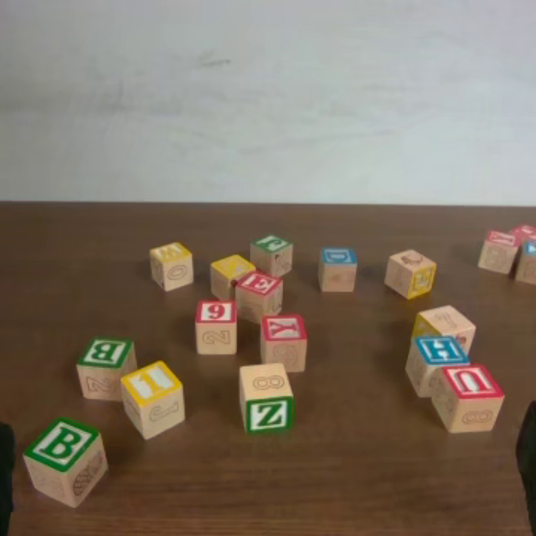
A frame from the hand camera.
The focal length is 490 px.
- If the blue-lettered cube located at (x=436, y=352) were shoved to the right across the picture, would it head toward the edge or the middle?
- the edge
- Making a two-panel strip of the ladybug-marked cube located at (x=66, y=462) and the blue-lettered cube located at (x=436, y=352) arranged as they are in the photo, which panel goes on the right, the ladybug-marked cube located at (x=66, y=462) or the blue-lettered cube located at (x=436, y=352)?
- the blue-lettered cube
